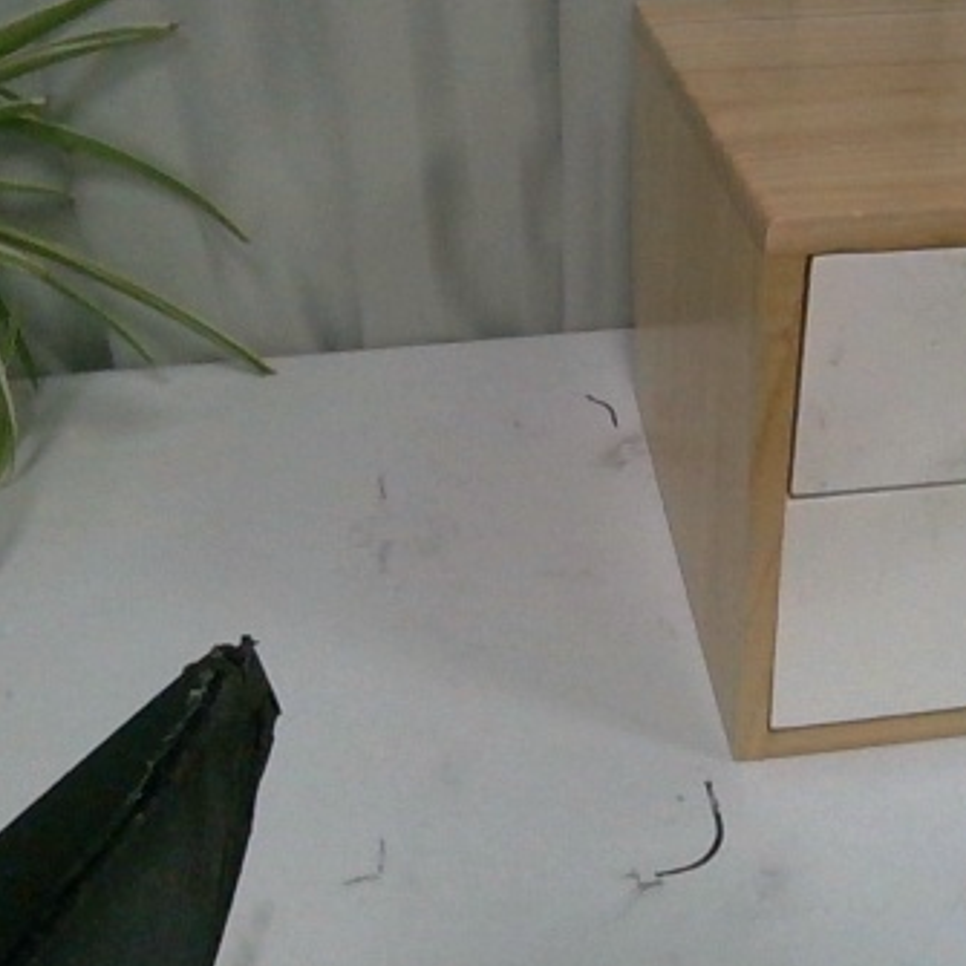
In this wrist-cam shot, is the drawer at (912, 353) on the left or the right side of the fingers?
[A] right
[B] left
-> A
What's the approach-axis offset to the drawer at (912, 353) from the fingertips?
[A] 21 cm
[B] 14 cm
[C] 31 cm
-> A
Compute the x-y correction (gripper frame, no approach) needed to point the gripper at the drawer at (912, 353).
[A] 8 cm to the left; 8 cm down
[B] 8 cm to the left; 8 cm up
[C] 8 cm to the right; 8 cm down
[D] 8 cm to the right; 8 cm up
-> C
